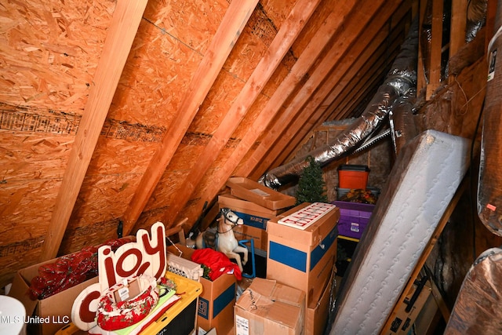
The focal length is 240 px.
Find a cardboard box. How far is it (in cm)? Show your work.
Position in the image: (303, 251)
Endpoints: (294, 287), (311, 204)
Size in the image = √((311 − 294)² + (287 − 204)²) = 85 px
Physical size ≈ 47.9 cm
Depth = focal length × physical size ÷ size in the image = 240 × 47.9 ÷ 85 = 135.2 cm
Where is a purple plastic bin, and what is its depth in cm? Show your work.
Position in the image: (353, 218)
Endpoints: (347, 236), (358, 202)
Size in the image = √((358 − 347)² + (236 − 202)²) = 36 px
Physical size ≈ 32.3 cm
Depth = focal length × physical size ÷ size in the image = 240 × 32.3 ÷ 36 = 215.3 cm
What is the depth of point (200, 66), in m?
1.238
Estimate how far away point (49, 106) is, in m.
0.988
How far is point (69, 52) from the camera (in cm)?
93.8
